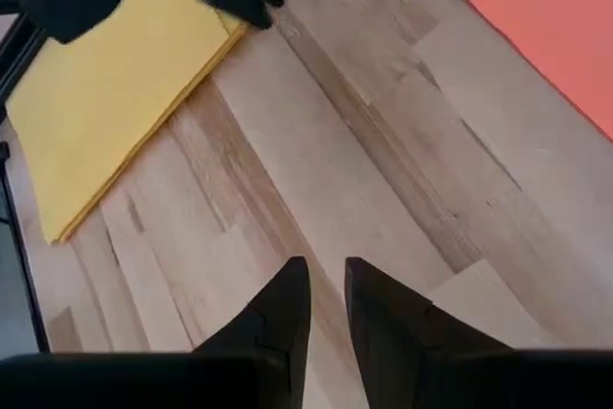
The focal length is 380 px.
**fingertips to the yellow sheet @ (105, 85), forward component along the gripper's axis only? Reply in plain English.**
It's 315mm.

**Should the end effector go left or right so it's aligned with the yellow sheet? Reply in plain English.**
Left, that's it.

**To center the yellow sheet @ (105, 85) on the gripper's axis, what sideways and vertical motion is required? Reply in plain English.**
Move 213mm to the left and 41mm up.

